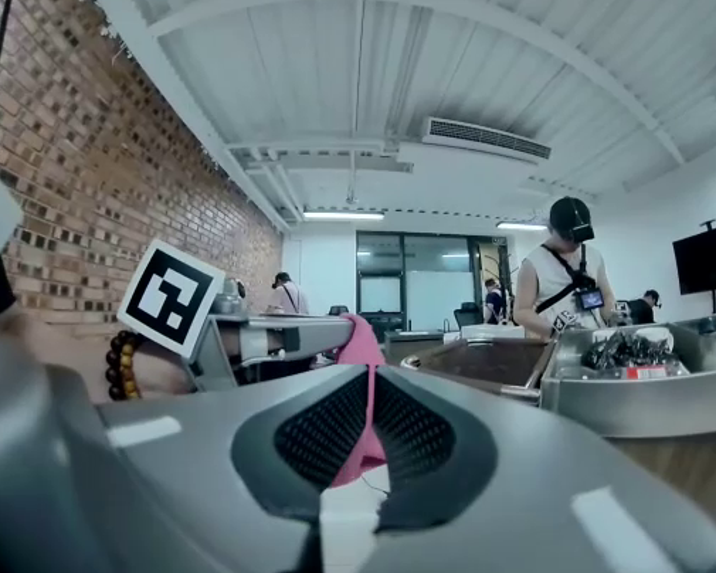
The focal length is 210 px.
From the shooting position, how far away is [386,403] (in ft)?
0.334

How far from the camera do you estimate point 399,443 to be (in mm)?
91

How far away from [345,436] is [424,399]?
4.6 centimetres

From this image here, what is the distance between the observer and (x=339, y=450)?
0.091m

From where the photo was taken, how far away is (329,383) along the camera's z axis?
0.291 feet

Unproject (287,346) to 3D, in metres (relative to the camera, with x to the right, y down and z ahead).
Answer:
(-0.060, 0.052, 0.180)

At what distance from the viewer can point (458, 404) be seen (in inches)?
2.80

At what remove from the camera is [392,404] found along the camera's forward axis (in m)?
0.097

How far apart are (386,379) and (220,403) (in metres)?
0.070

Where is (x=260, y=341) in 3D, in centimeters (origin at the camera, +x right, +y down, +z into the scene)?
(-8.1, 4.6, 17.2)

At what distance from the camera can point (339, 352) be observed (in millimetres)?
221

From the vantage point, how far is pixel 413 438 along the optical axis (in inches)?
3.20

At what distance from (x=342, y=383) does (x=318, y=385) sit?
0.011 m

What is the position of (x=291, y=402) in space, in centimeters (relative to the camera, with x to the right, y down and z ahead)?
(-2.4, 4.1, 7.2)

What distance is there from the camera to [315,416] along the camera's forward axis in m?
0.075
